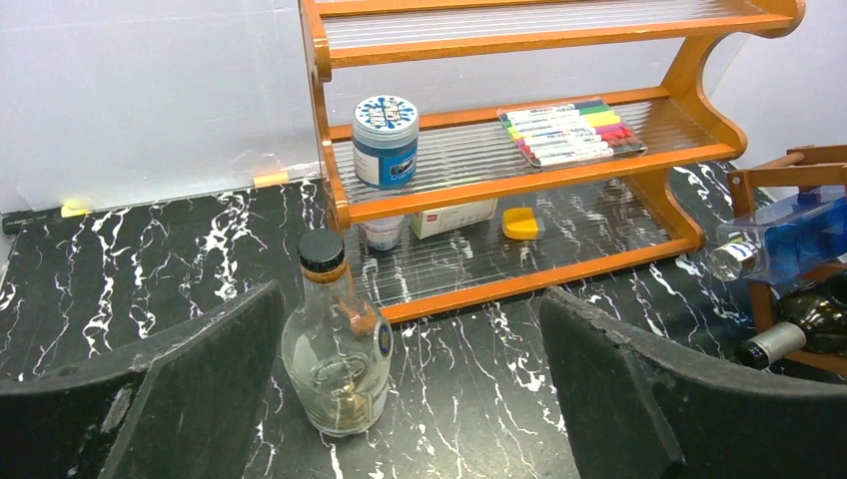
Quick one: lateral offset from the jaws to the rack at (351, 37), in cm? Count right as positive. -5.2
Left or right of the claw is the uppermost wine bottle? right
I'd like the distance from the camera to the rack at (351, 37). Use cm. 36.0
